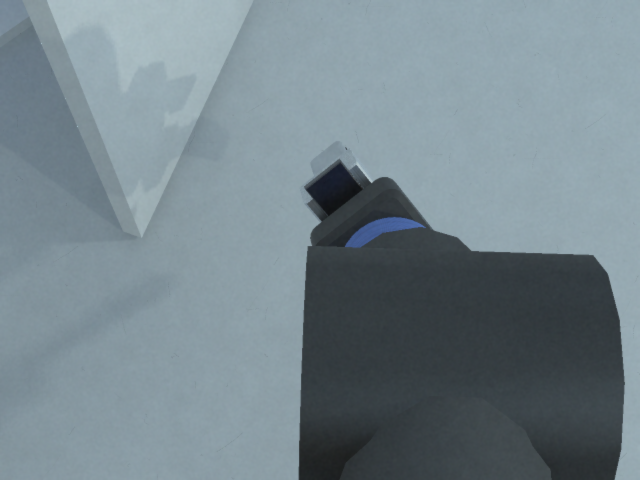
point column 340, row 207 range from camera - 50.3 centimetres.
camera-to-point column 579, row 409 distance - 32.6 centimetres.
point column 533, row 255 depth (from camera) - 36.6 centimetres.
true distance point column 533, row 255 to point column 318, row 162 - 25.0 centimetres.
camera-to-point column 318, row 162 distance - 59.8 centimetres.
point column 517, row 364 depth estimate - 32.7 centimetres.
